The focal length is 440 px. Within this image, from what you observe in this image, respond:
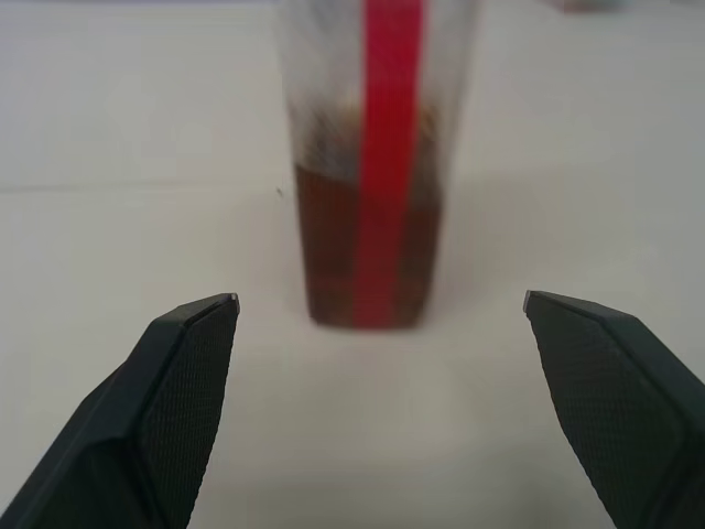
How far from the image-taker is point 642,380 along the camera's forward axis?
6.4 cm

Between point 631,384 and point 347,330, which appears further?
point 347,330

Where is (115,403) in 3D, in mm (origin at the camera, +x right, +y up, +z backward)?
(-33, -19, -60)

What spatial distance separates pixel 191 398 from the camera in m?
0.073

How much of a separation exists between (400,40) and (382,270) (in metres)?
0.063

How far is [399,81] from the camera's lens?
10.0 centimetres

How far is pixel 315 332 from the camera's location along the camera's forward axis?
0.142 metres

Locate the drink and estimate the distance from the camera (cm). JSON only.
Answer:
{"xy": [369, 249], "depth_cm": 12.7}

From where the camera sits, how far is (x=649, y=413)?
62 millimetres

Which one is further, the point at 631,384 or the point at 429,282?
the point at 429,282

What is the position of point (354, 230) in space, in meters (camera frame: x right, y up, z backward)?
(0.000, 0.010, -0.124)

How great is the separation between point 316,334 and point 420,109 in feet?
0.247

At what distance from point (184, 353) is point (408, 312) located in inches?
3.30

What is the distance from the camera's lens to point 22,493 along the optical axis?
0.054m

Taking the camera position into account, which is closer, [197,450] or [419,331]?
[197,450]

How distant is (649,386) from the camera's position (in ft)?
0.206

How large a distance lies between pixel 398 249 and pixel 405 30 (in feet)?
0.188

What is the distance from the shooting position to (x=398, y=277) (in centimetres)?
13.3
